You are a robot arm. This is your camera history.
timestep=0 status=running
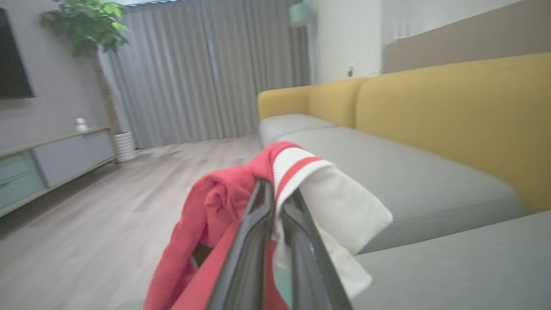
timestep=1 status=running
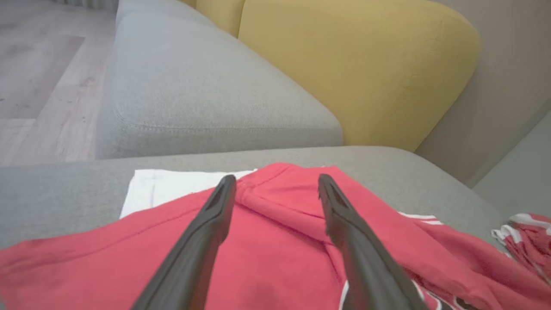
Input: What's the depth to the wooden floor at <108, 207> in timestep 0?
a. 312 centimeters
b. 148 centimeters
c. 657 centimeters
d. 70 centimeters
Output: b. 148 centimeters
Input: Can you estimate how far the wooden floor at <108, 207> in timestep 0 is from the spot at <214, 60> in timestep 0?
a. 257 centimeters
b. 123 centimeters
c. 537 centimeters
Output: a. 257 centimeters
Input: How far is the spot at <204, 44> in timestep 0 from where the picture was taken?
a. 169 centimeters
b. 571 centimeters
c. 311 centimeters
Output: c. 311 centimeters
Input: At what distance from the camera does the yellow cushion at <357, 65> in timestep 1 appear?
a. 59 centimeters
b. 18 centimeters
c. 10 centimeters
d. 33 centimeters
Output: a. 59 centimeters
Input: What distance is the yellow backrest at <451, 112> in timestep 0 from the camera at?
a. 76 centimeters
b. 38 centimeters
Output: a. 76 centimeters
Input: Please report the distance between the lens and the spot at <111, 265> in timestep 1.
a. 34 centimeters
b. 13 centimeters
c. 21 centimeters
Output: b. 13 centimeters
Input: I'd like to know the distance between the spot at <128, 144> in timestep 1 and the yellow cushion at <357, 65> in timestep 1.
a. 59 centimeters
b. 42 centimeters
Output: a. 59 centimeters
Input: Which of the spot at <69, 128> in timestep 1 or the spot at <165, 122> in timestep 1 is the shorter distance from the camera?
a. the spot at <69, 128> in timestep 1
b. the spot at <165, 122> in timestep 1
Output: b. the spot at <165, 122> in timestep 1
